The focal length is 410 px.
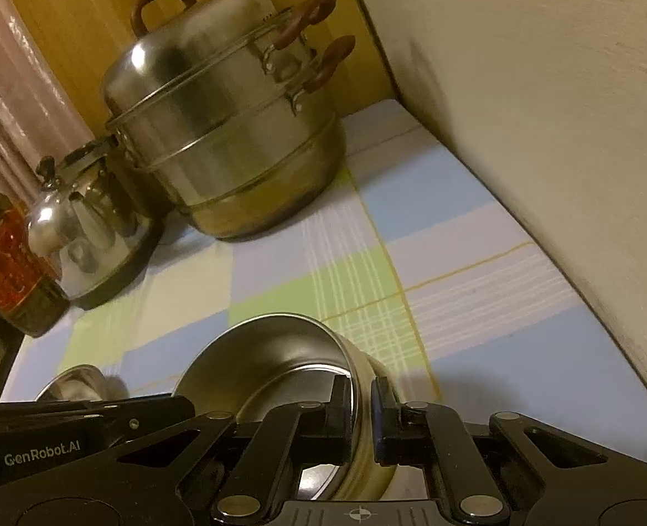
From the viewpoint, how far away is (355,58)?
2.096ft

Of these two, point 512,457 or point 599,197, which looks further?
point 599,197

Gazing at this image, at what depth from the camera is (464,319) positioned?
0.295 m

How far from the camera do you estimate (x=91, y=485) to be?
5.5 cm

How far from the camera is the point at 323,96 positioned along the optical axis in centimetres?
48.4

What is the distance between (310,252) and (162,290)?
23.7 cm

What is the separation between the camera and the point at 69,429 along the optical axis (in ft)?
0.411

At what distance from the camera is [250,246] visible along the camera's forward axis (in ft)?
1.696

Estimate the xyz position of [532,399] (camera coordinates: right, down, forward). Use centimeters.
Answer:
(12.9, 8.4, 22.5)

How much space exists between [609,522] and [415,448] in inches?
2.03

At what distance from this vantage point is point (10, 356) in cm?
196.9

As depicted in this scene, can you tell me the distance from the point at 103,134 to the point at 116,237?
0.216m

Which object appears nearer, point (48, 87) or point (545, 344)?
point (545, 344)

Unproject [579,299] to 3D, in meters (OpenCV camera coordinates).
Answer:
(0.183, 0.024, 0.257)

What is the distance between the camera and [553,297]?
0.269 metres

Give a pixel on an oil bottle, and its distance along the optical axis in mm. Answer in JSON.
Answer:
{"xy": [1, 259], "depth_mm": 579}

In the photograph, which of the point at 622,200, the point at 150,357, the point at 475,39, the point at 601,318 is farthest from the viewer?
the point at 150,357

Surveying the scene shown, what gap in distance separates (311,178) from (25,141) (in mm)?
1604
